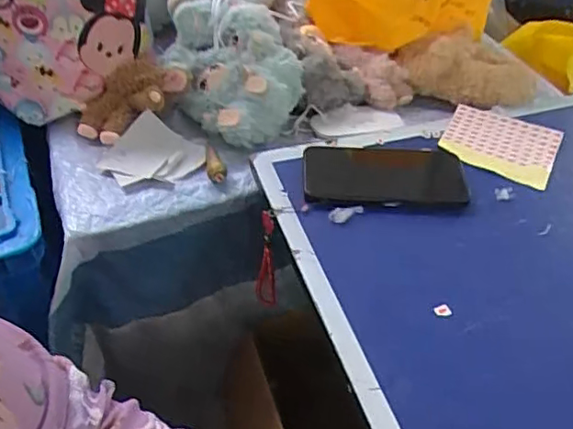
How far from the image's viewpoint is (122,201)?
58.3 cm

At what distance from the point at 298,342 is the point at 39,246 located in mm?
459

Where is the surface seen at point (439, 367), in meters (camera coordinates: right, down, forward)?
(0.121, 0.121, 0.454)

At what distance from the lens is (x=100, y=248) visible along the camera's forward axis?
1.897ft

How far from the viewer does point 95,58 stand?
63.8 cm

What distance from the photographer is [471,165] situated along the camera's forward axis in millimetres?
613

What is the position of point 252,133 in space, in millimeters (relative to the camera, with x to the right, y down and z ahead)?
(-37, -91, 638)

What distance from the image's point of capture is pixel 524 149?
0.641m

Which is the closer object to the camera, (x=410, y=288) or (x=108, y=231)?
(x=410, y=288)

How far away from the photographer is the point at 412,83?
2.353 feet

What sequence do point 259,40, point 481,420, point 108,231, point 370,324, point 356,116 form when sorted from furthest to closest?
point 356,116
point 259,40
point 108,231
point 370,324
point 481,420

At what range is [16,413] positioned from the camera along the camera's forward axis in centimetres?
31.0

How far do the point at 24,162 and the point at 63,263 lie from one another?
0.447 ft

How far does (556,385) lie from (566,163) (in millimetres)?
279

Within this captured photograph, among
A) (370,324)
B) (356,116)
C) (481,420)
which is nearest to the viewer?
(481,420)

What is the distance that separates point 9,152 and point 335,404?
597 millimetres

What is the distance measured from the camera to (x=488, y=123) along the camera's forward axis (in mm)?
663

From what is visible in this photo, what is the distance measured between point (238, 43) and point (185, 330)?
360 mm

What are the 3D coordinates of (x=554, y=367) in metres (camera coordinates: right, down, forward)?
(0.210, 0.120, 0.449)

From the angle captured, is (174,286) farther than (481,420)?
Yes

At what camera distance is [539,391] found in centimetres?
43.4

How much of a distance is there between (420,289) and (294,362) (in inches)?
18.20

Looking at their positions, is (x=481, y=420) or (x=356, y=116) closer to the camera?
(x=481, y=420)
